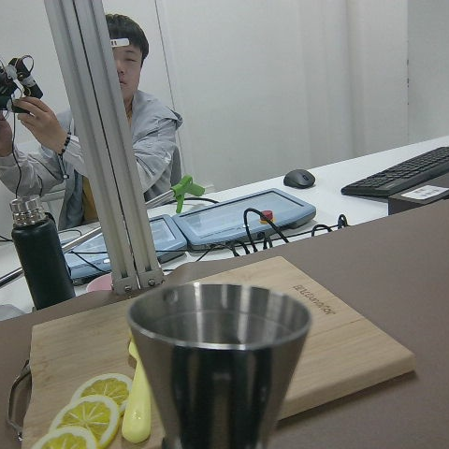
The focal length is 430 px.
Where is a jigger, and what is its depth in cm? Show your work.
Position in the image: (219, 345)
Edges: (144, 366), (295, 366)
Size in pixels = 295 − 144 = 151 px
True size ≈ 4.9 cm
Depth = focal length × true size / size in pixels = 430 × 4.9 / 151 = 14.0 cm
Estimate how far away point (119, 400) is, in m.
0.369
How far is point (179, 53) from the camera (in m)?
2.343
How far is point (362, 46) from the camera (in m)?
2.185
